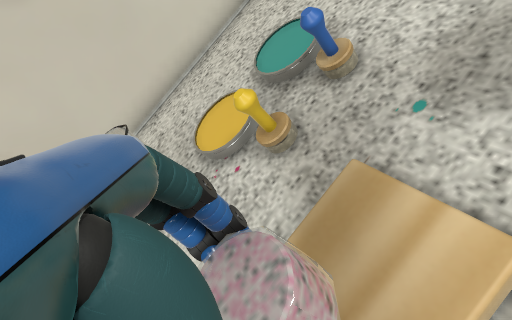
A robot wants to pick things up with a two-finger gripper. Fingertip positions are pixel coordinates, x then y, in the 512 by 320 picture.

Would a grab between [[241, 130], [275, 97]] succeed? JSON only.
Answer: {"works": true}

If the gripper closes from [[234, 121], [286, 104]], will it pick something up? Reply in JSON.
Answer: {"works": true}

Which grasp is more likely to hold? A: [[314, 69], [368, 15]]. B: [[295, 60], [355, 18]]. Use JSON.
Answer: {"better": "B", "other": "misses"}

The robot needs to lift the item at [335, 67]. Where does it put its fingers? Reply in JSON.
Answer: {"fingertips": [[302, 50], [343, 21]]}

